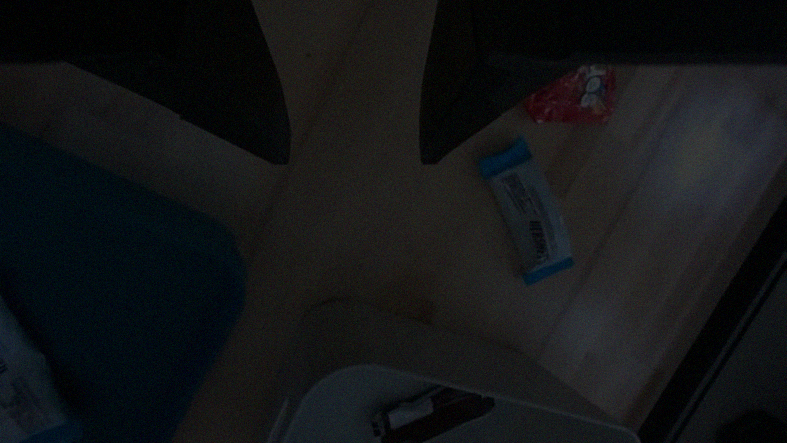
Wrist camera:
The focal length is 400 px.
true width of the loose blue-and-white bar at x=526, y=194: 0.032m
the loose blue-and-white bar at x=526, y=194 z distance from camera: 0.233m
